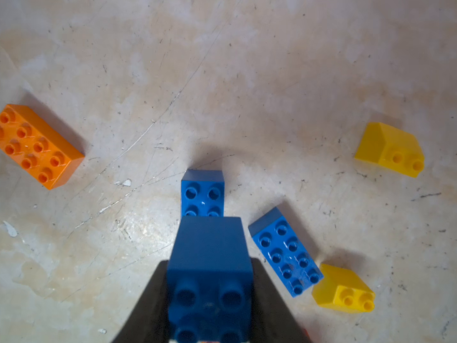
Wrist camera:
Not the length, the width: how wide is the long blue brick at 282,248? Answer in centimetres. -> 3.0 centimetres.
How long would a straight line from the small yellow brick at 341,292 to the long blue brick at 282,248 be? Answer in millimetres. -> 56 millimetres.
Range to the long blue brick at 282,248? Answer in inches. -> 7.1 inches.
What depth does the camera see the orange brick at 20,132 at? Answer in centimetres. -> 17.0 centimetres.
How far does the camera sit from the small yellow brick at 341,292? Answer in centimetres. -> 17.4 centimetres.
